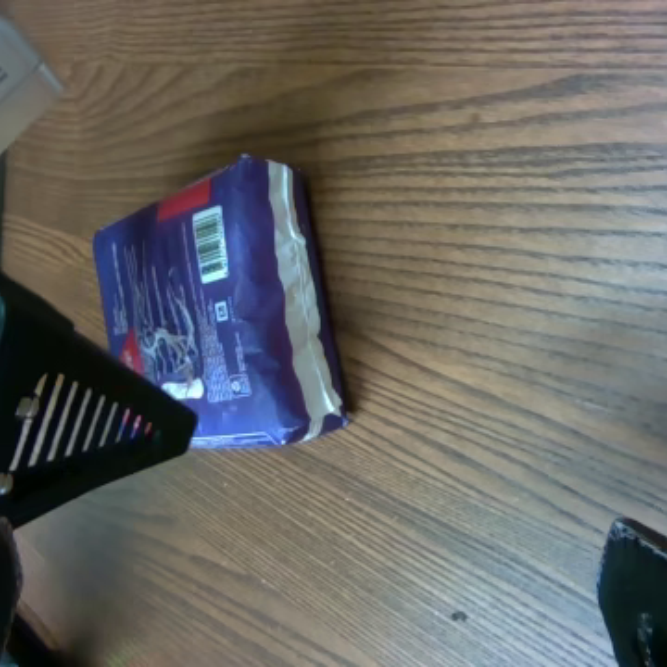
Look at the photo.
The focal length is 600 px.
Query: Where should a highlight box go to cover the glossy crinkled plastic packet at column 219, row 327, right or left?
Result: left
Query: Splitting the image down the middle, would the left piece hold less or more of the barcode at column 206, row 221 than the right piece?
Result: more
